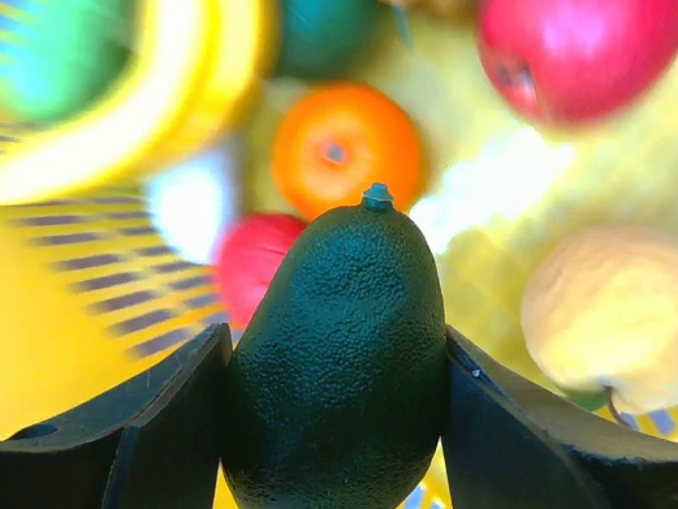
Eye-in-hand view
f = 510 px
Q: Where along the depth axis is the dark green fruit seen at (x=333, y=345), counting from the camera? Round it. Reply in plain English.
A: Measured from the camera, the dark green fruit seen at (x=333, y=345) is 11 cm away.
Q: How far does the camera sit from the spot at pixel (x=178, y=327)? Round it. Reply in plain English.
A: The z-distance from the camera to the spot at pixel (x=178, y=327) is 26 cm.
